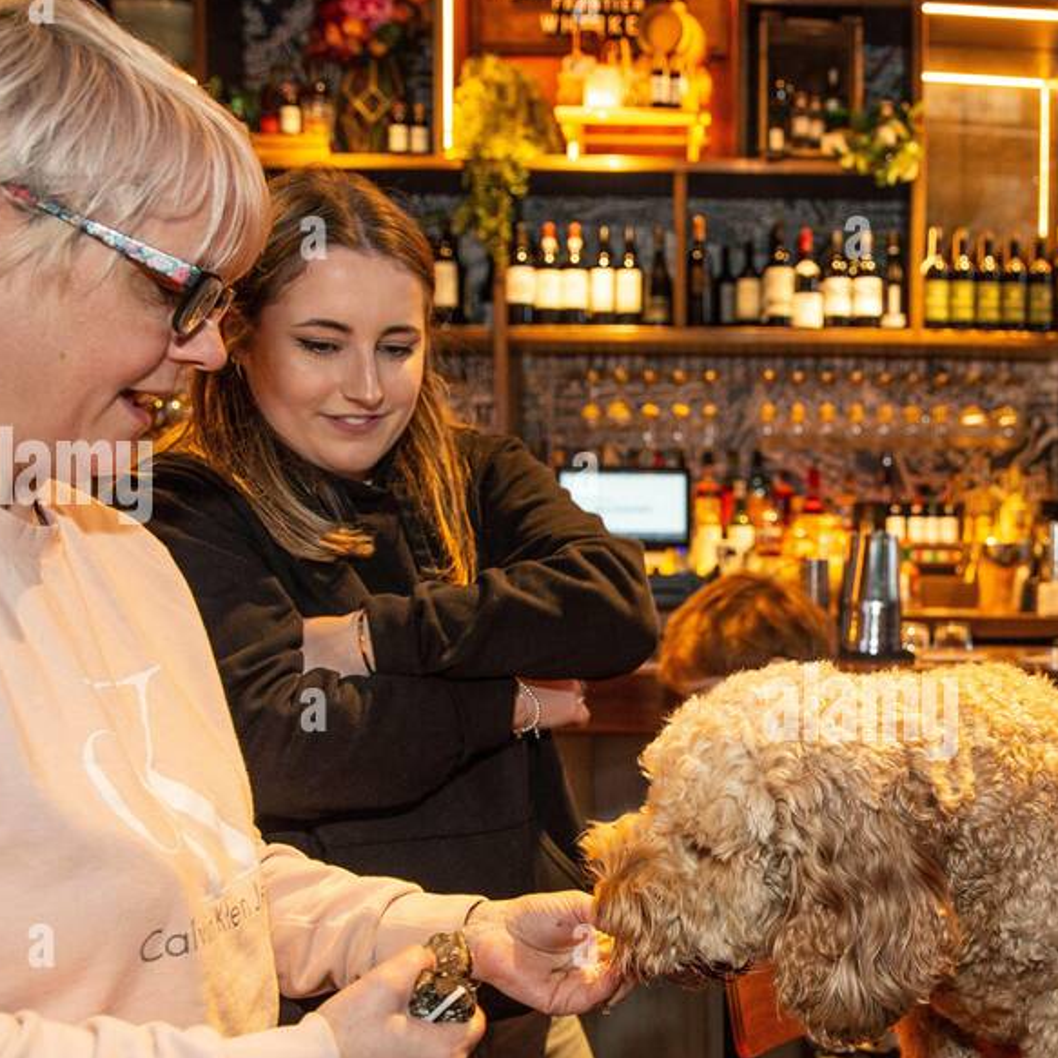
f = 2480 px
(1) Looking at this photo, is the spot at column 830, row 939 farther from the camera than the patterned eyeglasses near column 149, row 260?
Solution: Yes.
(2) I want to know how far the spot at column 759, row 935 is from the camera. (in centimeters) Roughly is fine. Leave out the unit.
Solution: 148
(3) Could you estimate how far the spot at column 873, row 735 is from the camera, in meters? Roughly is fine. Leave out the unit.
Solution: 1.48
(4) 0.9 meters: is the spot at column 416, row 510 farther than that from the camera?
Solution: Yes.
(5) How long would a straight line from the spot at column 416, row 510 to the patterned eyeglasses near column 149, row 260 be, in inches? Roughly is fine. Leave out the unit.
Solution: 24
